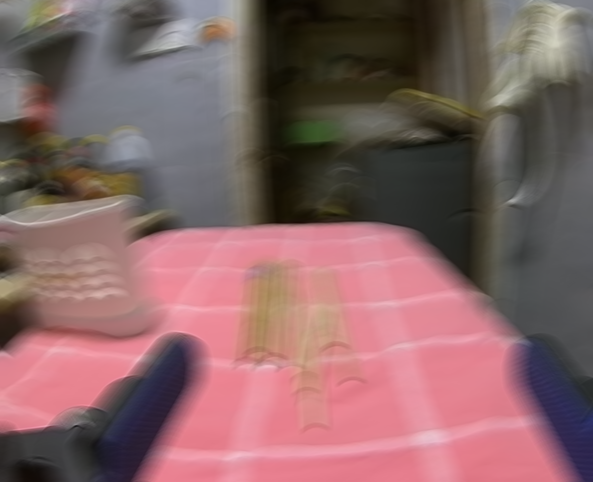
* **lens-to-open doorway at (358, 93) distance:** 215.8 centimetres
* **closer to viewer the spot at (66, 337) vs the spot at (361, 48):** the spot at (66, 337)
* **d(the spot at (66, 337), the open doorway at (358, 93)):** 216.1 centimetres
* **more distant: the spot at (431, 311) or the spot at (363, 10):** the spot at (363, 10)
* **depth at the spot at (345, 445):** 19.2 centimetres
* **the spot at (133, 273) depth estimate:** 35.1 centimetres
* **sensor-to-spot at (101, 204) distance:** 37.2 centimetres
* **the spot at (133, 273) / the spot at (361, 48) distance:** 217.3 centimetres
